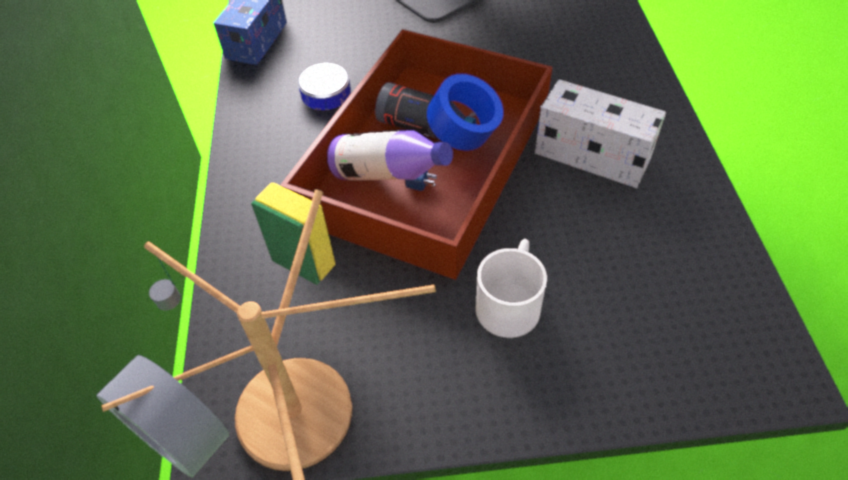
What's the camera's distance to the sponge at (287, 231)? Approximately 752 millimetres
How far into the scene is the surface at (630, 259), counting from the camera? Approximately 924 millimetres
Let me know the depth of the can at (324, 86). Approximately 1110 millimetres
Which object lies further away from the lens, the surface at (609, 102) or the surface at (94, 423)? The surface at (94, 423)
